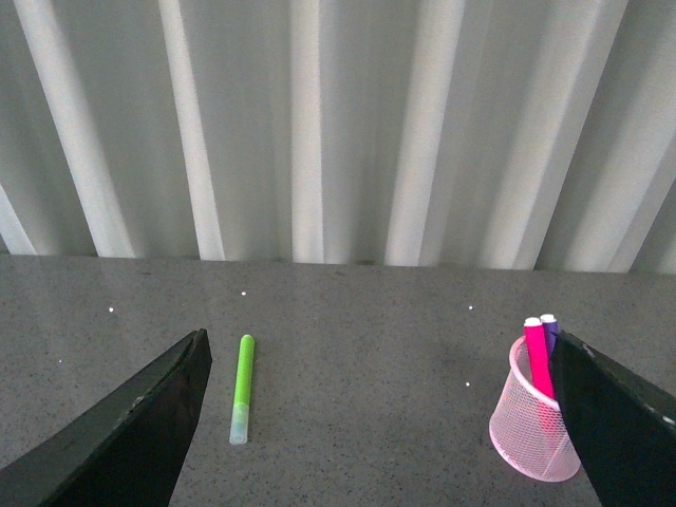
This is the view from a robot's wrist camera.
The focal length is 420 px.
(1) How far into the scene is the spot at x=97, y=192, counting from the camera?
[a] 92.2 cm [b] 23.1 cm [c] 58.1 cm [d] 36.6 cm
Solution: [c] 58.1 cm
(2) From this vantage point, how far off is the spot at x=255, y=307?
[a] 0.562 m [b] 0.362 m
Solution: [a] 0.562 m
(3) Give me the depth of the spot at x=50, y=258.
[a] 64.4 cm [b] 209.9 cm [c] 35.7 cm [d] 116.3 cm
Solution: [a] 64.4 cm
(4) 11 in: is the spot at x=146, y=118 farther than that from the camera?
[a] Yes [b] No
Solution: [a] Yes
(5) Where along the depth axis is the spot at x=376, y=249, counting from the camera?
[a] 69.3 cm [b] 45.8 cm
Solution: [a] 69.3 cm
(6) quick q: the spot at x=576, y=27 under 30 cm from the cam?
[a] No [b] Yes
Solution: [a] No
